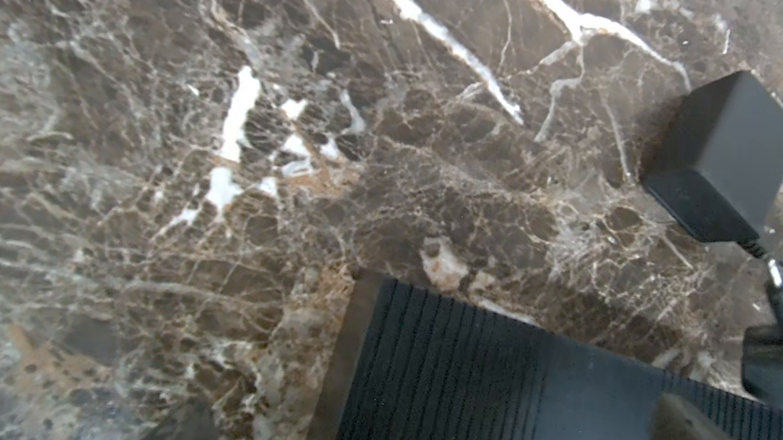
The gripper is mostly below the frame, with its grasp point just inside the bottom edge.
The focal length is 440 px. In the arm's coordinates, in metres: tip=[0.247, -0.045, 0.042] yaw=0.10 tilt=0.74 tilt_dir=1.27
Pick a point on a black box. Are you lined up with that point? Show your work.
Black box: at (715, 172)
Going straight down, the gripper lands at: (412, 416)
Gap right in the image ≈ 0.106 m
Gap up in the image ≈ 0.061 m
Image right, in the arm's axes = (cos(yaw), sin(yaw)) = (cos(0.10), sin(0.10)) = (0.995, 0.100)
Image up, in the arm's axes = (-sin(yaw), cos(yaw)) = (-0.100, 0.995)
Move = gap right × image right + gap up × image up = 0.106 × (0.995, 0.100) + 0.061 × (-0.100, 0.995) = (0.099, 0.071) m
Target = tip + move = (0.247, -0.045) + (0.099, 0.071) = (0.346, 0.026) m
Length of the move = √(0.099² + 0.071²) = 0.122 m
Lined up (within 0.02 m)? 0.122 ≥ 0.02, so no
